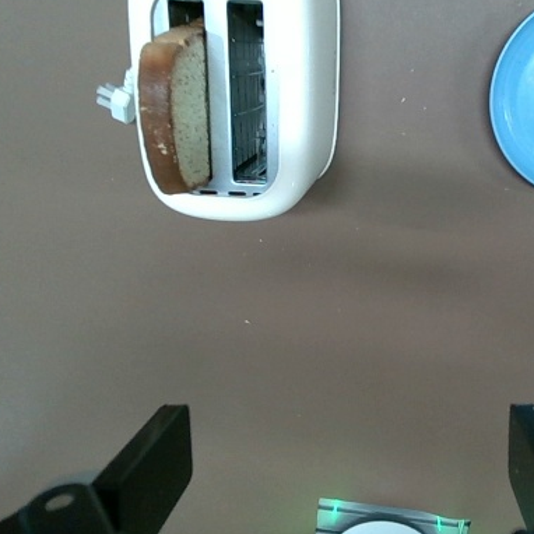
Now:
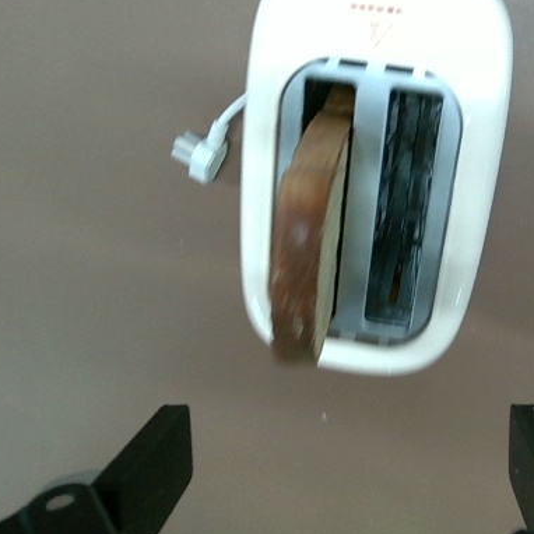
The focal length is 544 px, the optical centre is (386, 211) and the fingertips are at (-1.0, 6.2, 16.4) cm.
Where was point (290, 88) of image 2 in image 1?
[157, 7]
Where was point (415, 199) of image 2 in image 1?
[259, 87]
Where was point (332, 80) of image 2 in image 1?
out of view
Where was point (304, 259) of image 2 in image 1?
[158, 98]
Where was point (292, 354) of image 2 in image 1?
[165, 174]
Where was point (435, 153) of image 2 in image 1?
[265, 49]
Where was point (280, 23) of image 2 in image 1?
out of view
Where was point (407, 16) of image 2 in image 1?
out of view
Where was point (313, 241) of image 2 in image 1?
[163, 87]
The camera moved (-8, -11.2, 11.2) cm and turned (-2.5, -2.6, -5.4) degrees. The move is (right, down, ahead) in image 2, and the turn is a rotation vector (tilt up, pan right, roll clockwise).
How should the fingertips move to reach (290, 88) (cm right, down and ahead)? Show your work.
Same point in image 1: (157, 7)
Lens distortion: small
Without the rotation = (157, 7) rotated by (2.5, 2.6, 5.4) degrees = (203, -36)
Disparity in y = -36 - 88 = -124 px
Pixels from centre = -36 - 211 = -247 px
Depth = (focal length * move down - pixels from centre * move ahead) / disparity = (544 * (-11.2) - (-247) * 11.2) / (-124) = (-6092.8 - (-2766.4)) / (-124) = -3326.4 / (-124) = 26.8 cm
Right of the camera = (x - centre x) * depth / focal length = (290 - 386) * 26.8 / 544 = -4.7 cm
Down from the camera = (y - centre y) * depth / focal length = (88 - 211) * 26.8 / 544 = -6.1 cm
From the fingertips = (right, down, depth) - fingertips = (-4.7, -6.1, 26.8) - (-1.0, 6.2, 16.4) = (-3.7, -12.3, 10.4) cm
Between the fingers? no
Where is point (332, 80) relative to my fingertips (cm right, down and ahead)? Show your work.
Same point in image 1: out of view, so can't triangulate
Depth: about 26.1 cm
Right of the camera = (x - centre x) * depth / focal length = (332 - 386) * 26.1 / 544 = -2.6 cm
Down from the camera = (y - centre y) * depth / focal length = (80 - 211) * 26.1 / 544 = -6.3 cm
From the fingertips = (right, down, depth) - fingertips = (-2.6, -6.3, 26.1) - (-1.0, 6.2, 16.4) = (-1.6, -12.5, 9.7) cm
Between the fingers? no
